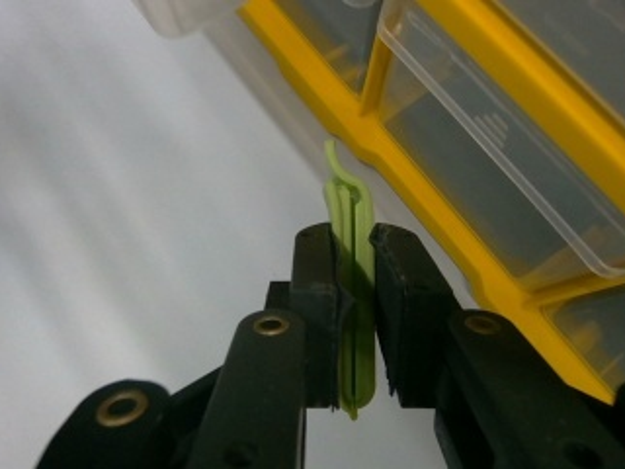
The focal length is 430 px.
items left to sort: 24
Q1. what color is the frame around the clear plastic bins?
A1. yellow

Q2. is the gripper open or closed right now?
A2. it's closed around a thin object.

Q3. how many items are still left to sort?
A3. there are 24 items left to sort.

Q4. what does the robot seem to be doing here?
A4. it looks like it's moving a small plastic piece to or from a storage organizer.

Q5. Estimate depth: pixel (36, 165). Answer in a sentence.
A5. Relative to the camera, pixel (36, 165) sits at a depth of 234 mm.

